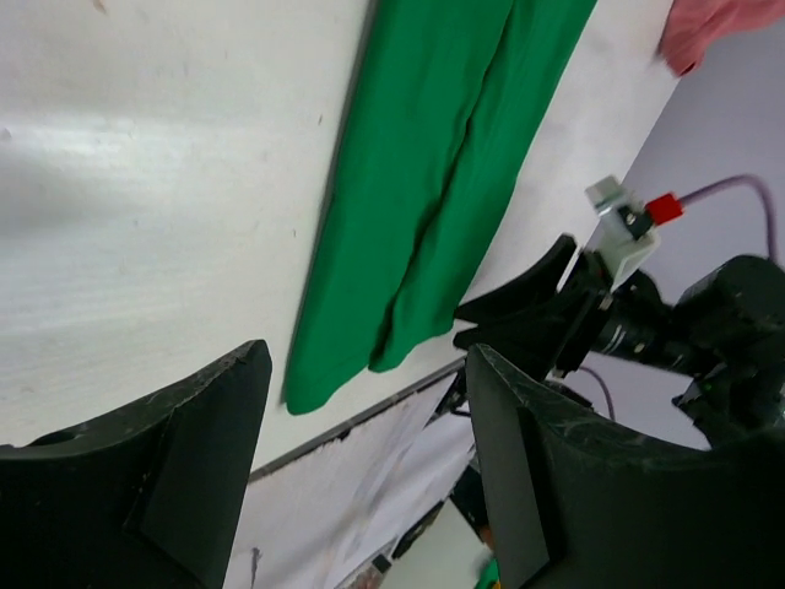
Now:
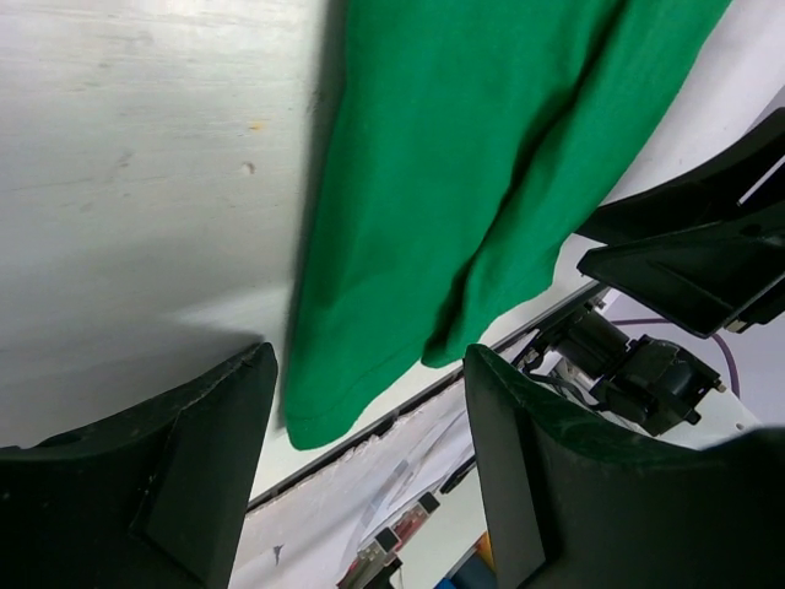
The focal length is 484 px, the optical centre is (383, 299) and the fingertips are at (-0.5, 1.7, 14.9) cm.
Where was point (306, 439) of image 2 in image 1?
[299, 405]
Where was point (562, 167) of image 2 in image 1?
[439, 244]
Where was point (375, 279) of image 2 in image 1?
[339, 299]
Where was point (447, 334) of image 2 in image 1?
[383, 347]
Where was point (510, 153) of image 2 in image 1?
[411, 234]
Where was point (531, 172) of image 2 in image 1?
[423, 245]
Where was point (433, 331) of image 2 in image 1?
[374, 346]
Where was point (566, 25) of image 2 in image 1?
[430, 169]
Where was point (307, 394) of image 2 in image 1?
[302, 370]
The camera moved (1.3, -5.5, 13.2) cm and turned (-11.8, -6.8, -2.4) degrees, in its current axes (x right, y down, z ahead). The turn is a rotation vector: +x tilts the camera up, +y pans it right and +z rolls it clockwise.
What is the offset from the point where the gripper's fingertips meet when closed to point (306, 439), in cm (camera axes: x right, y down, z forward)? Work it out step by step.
In image 1: (299, 405)
Lens distortion: small
Without the rotation = (299, 405) rotated by (11.8, 6.8, 2.4) degrees = (356, 301)
Shift in y = 301 - 439 = -138 px
Pixels from centre = 301 - 299 = 2 px
Depth = (focal length × move down - pixels from centre × move ahead) / shift = (484 × (-5.5) - 2 × 13.2) / (-138) = (-2662 - 26.4) / (-138) = -2688.4 / (-138) = 19.5 cm
Right of the camera = (x - centre x) × depth / focal length = (306 - 383) × 19.5 / 484 = -3.1 cm
Down from the camera = (y - centre y) × depth / focal length = (439 - 299) × 19.5 / 484 = 5.6 cm
From the fingertips = (right, down, depth) - fingertips = (-3.1, 5.6, 19.5) - (-0.5, 1.7, 14.9) = (-2.6, 3.9, 4.6) cm
Between the fingers? no
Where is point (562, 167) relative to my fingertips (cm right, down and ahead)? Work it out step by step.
In image 1: (439, 244)
Lens distortion: small
Without the rotation = (439, 244) rotated by (11.8, 6.8, 2.4) degrees = (507, 140)
Shift in x = 507 - 562 = -55 px
Pixels from centre = 507 - 383 = 124 px
Depth = (focal length × move right - pixels from centre × move ahead) / shift = (484 × 1.3 - 124 × 13.2) / (-55) = (629.2 - 1636.8) / (-55) = -1007.6 / (-55) = 18.3 cm
Right of the camera = (x - centre x) × depth / focal length = (562 - 383) × 18.3 / 484 = 6.8 cm
Down from the camera = (y - centre y) × depth / focal length = (167 - 299) × 18.3 / 484 = -5.0 cm
From the fingertips = (right, down, depth) - fingertips = (6.8, -5.0, 18.3) - (-0.5, 1.7, 14.9) = (7.3, -6.7, 3.4) cm
Between the fingers? no
